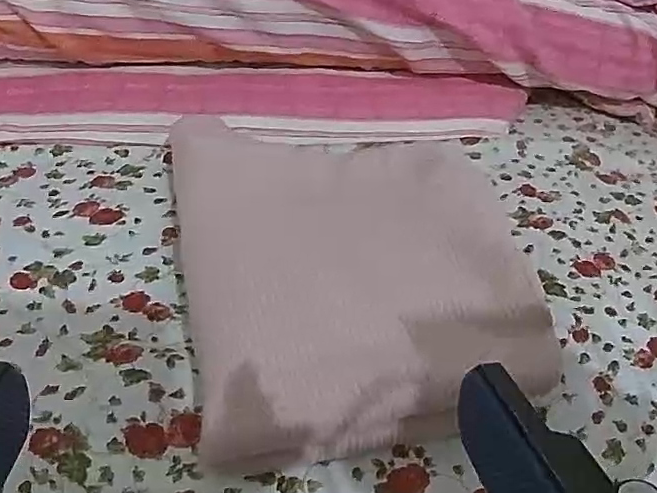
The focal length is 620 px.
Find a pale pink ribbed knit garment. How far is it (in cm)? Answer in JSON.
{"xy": [354, 291], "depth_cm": 32.6}
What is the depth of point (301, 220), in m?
0.382
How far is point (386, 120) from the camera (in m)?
0.550
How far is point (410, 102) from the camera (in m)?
0.566
